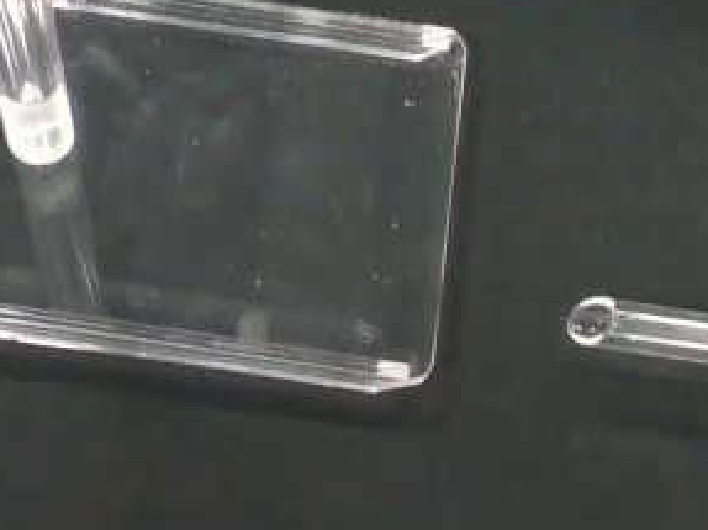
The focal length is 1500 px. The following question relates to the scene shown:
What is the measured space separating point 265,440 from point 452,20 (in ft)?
0.400

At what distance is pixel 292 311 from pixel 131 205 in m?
0.046

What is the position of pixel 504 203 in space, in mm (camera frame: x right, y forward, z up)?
(36, 364, 15)

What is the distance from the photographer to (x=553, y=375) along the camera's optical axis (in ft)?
1.139

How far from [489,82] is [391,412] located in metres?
0.092

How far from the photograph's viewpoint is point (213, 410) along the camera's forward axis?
13.28 inches

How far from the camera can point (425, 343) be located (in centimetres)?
34.7

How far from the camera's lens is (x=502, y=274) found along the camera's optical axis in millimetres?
357

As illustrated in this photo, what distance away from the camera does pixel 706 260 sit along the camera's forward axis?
36.3cm

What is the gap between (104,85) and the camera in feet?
1.204

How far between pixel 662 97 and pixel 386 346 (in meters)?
0.099

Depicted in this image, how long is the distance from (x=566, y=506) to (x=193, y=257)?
3.99 inches

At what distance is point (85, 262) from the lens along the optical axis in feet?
1.142

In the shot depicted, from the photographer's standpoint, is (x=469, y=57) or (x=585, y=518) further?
(x=469, y=57)

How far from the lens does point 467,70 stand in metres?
0.379

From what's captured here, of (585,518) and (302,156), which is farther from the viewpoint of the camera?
(302,156)

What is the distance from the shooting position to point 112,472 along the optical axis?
1.082ft

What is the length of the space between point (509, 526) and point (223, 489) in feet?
0.206

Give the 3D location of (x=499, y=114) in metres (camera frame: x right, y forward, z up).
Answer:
(0.036, 0.374, 0.038)

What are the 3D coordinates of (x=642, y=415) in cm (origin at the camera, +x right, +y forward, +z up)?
(6.5, 34.5, -3.4)

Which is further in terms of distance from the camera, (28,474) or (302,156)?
(302,156)
